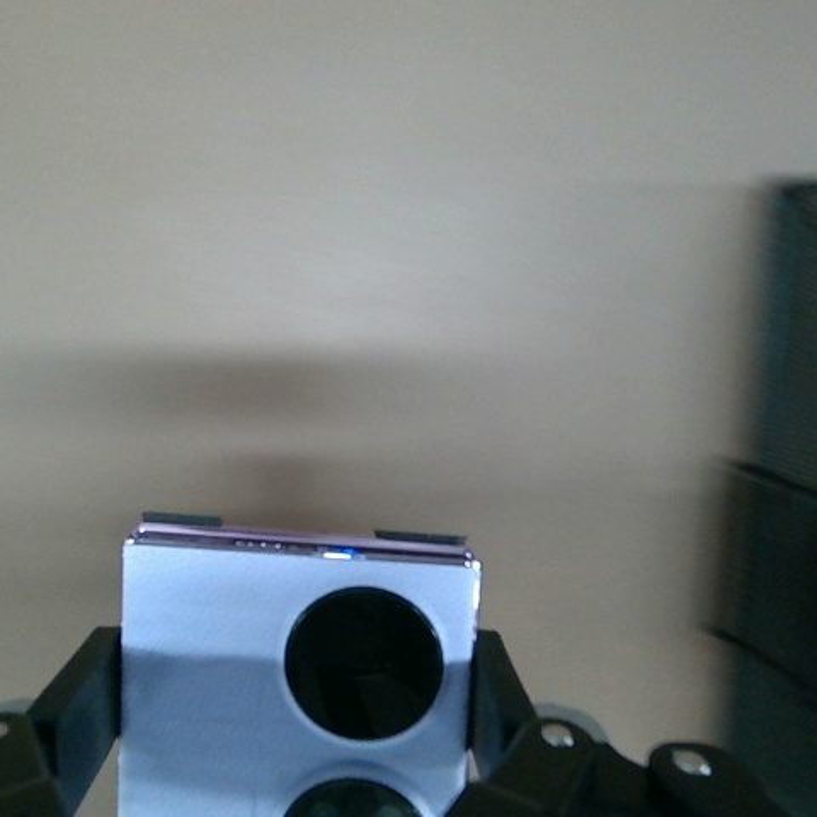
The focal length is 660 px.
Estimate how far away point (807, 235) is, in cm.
31.3
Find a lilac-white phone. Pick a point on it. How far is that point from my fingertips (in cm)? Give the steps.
Where the fingertips would meet: pixel (301, 651), depth ≈ 16.4 cm
Lilac-white phone: pixel (300, 681), depth ≈ 13.5 cm
Ahead = object depth − fingertip depth = 13.5 − 16.4 = -2.9 cm
Right of the fingertips ≈ 0.2 cm
Down from the fingertips ≈ -0.4 cm
Distance = √(ahead² + right² + down²) = √((-2.9)² + 0.2² + (-0.4)²) = 2.9 cm
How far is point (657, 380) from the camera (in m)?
0.322
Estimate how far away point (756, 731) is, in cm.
31.8
